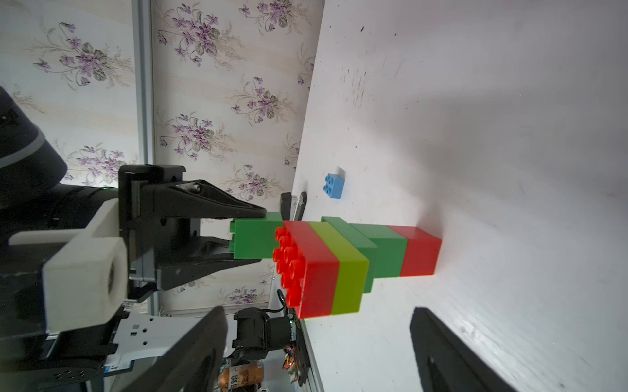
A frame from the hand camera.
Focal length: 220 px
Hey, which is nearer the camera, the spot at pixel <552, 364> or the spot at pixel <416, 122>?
The spot at pixel <552, 364>

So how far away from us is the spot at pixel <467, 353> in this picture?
Approximately 6.9 cm

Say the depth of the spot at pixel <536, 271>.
Approximately 13.1 cm

